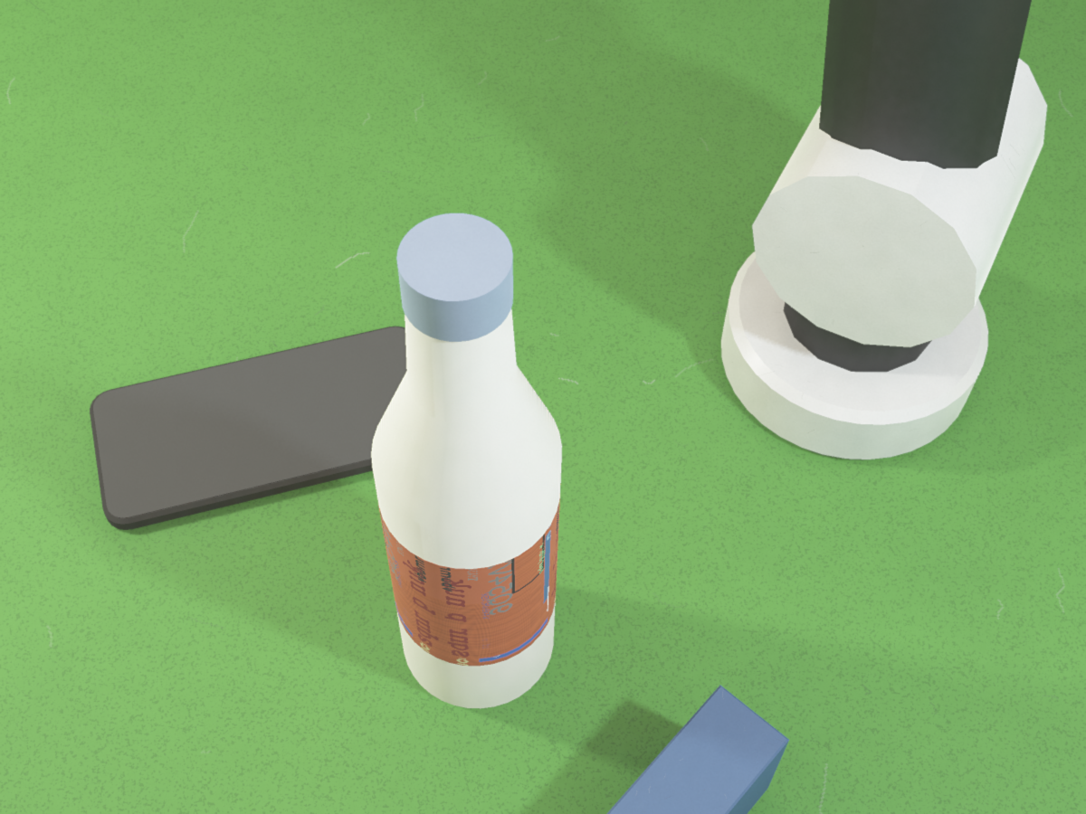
How far does the bottle @ (468,474) lie from the point of view of this shot in inches?
Approx. 15.8 inches
What is the distance between the camera and the phone @ (243,428) in inches?
Approx. 23.2 inches
If you measured from the camera, would point (192,526) or point (527,522) be closer?
Point (527,522)
Along the viewing direction, how far away is point (461,416) in inches?
Approx. 15.2 inches
Which is the closer of the two, point (398,300) or point (436,785)?
Point (436,785)
How far does the bottle @ (468,474) sit from the phone @ (243,428) in inches?
Approx. 8.6 inches
Q: distance between point (461,416) and point (436,785) in inches?
Approx. 7.3 inches
